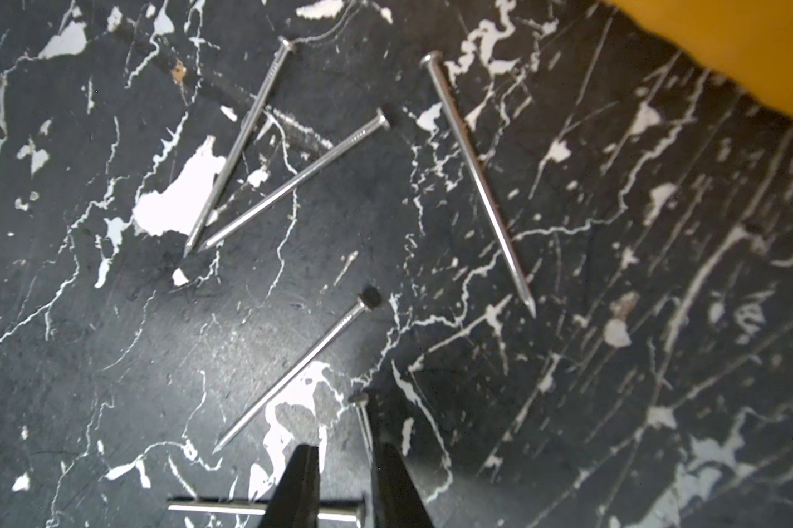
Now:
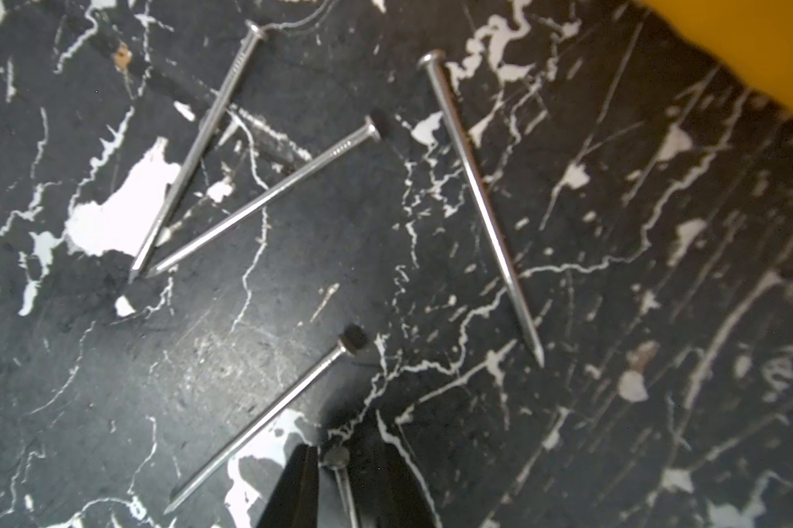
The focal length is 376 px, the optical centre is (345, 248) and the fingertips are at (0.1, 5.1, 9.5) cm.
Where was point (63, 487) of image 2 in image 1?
[128, 433]
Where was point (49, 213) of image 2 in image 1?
[119, 202]
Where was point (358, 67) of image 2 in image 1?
[371, 69]
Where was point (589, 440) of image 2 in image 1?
[579, 382]
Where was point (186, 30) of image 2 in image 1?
[230, 47]
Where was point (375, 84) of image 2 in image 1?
[385, 82]
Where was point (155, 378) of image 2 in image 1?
[205, 337]
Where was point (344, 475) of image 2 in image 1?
[365, 418]
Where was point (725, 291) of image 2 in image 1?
[697, 245]
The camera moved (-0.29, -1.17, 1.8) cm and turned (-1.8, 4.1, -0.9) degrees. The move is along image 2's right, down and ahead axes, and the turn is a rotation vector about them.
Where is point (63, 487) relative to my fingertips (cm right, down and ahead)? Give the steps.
Same point in image 1: (128, 433)
Lens distortion: small
Corrected for the turn = (128, 433) rotated by (1.8, -4.1, 0.9) degrees = (91, 423)
Parallax in y = 423 - 487 = -64 px
Pixels from centre = 423 - 248 = 175 px
Depth = (focal length * move down - pixels from centre * move ahead) / parallax = (376 * (-1.17) - 175 * 1.8) / (-64) = (-439.92 - 315) / (-64) = -754.92 / (-64) = 11.8 cm
Right of the camera: about -8.9 cm
Down from the camera: about 7.0 cm
From the fingertips = (right, down, depth) - fingertips = (-8.9, 7.0, 11.8) - (0.1, 5.1, 9.5) = (-9.0, 1.9, 2.3) cm
Is that point where the fingertips would close? no
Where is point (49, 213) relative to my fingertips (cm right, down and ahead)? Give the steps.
Same point in image 1: (119, 202)
Lens distortion: small
Corrected for the turn = (119, 202) rotated by (1.8, -4.1, 0.9) degrees = (80, 184)
Parallax in x = 80 - 49 = 31 px
Pixels from centre = 80 - 345 = -265 px
Depth = (focal length * move right - pixels from centre * move ahead) / parallax = (376 * (-0.29) - (-265) * 1.8) / 31 = (-109.04 - (-477)) / 31 = 367.96 / 31 = 11.9 cm
Right of the camera = (x - centre x) * depth / focal length = (49 - 345) * 11.9 / 376 = -9.4 cm
Down from the camera = (y - centre y) * depth / focal length = (213 - 248) * 11.9 / 376 = -1.1 cm
From the fingertips = (right, down, depth) - fingertips = (-9.4, -1.1, 11.9) - (0.1, 5.1, 9.5) = (-9.5, -6.2, 2.4) cm
Is that point where the fingertips would close? no
